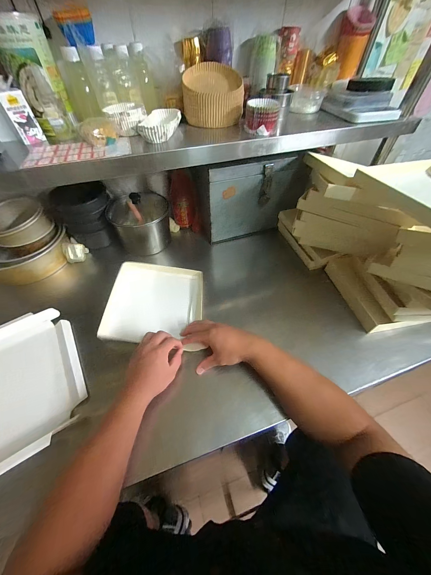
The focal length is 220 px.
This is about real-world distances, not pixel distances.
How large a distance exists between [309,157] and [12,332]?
2.926 ft

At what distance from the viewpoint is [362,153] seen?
827mm

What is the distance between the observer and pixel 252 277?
90.3 cm

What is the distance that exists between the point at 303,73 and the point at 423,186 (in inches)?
19.00

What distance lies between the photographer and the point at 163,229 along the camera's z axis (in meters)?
0.717

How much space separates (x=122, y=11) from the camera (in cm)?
48.9

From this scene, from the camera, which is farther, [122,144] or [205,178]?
[205,178]

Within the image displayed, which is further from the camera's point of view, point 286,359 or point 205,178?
point 205,178

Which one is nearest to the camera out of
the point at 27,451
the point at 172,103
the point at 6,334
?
the point at 27,451

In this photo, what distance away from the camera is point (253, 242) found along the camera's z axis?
2.835 feet

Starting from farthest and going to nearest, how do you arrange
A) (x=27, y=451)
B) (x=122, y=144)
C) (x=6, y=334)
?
(x=6, y=334) → (x=122, y=144) → (x=27, y=451)

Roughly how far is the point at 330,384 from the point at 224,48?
31.77 inches

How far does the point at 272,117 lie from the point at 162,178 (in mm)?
373

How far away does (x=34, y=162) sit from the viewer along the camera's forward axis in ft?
1.395

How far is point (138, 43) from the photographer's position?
0.506 metres

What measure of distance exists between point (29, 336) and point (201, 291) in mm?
442

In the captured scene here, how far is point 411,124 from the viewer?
0.599 metres

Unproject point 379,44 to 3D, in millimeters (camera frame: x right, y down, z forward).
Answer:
(517, -768, 687)

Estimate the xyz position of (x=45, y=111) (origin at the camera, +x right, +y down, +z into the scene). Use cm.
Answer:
(-37.4, -38.6, 47.9)

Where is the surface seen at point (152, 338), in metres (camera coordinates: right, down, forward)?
(-0.131, 0.106, 0.454)

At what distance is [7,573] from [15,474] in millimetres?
422

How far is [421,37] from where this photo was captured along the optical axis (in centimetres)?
70.6

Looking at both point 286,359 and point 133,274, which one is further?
point 133,274
